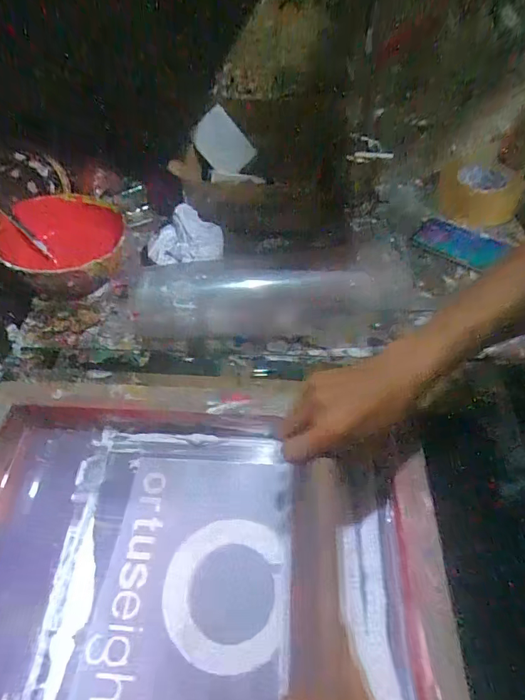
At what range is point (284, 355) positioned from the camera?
52.7 cm

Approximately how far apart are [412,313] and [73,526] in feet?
1.550

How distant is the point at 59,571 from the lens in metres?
0.375

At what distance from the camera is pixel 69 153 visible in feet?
2.024

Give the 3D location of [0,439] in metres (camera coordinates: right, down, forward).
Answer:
(-0.272, 0.093, 0.424)

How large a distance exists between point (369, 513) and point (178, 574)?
0.614ft

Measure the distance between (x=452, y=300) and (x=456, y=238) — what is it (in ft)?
0.408

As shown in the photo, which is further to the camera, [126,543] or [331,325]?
[331,325]

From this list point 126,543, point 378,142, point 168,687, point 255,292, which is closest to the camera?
point 168,687

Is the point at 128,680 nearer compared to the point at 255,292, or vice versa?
the point at 128,680

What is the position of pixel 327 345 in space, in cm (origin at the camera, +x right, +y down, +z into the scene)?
(8.5, -0.6, 53.6)

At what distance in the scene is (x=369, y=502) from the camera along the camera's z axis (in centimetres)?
39.8

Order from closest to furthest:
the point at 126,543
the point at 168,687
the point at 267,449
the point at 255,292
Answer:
the point at 168,687, the point at 126,543, the point at 267,449, the point at 255,292

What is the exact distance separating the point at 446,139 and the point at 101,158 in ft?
1.779

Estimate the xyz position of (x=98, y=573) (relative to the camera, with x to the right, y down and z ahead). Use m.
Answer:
(-0.150, 0.204, 0.373)

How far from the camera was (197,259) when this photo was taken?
60.4cm

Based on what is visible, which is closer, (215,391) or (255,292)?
(215,391)

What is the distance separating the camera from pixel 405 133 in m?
0.619

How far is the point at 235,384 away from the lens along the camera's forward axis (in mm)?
497

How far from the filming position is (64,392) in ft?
1.470

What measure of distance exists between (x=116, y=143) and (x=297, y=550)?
58.0 centimetres

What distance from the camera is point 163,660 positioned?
1.102 feet

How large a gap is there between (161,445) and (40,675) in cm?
20.9
